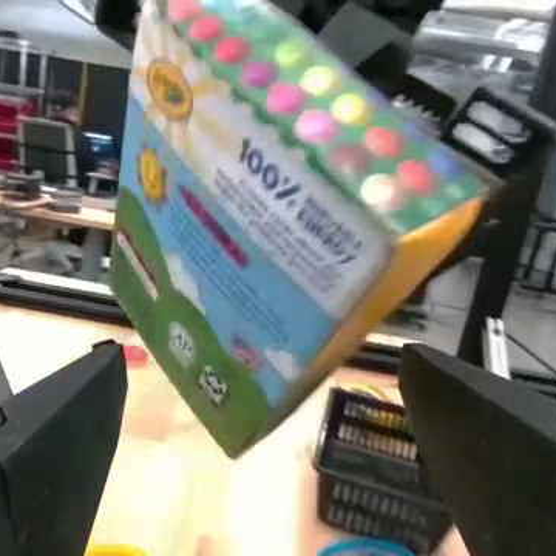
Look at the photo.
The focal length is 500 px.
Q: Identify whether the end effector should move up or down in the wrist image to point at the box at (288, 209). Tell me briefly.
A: Move up in the image.
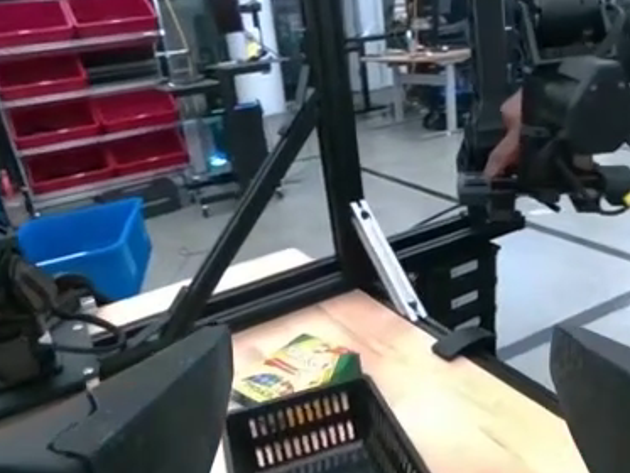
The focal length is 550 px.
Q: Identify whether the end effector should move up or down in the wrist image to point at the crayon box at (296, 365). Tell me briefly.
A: Move down in the image.
